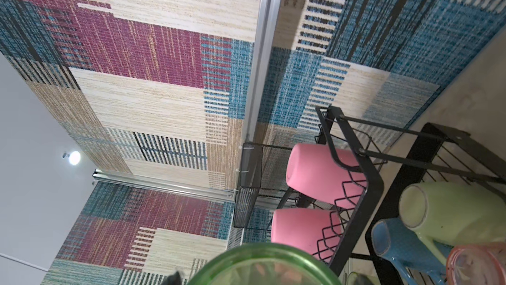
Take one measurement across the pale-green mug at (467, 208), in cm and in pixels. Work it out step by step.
Physical size ≈ 12.2 cm
Edge pixels: (412, 230), (498, 196)
Size in the image = √((498 − 412)² + (230 − 196)²) = 92 px
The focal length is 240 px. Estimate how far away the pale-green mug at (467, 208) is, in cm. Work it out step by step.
Distance from the camera = focal length × physical size ÷ size in the image = 240 × 12.2 ÷ 92 = 31.8 cm
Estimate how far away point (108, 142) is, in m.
0.769
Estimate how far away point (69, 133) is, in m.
0.745
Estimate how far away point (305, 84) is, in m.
0.554
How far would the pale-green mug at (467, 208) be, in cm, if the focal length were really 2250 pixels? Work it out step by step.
Distance from the camera = focal length × physical size ÷ size in the image = 2250 × 12.2 ÷ 92 = 298.4 cm
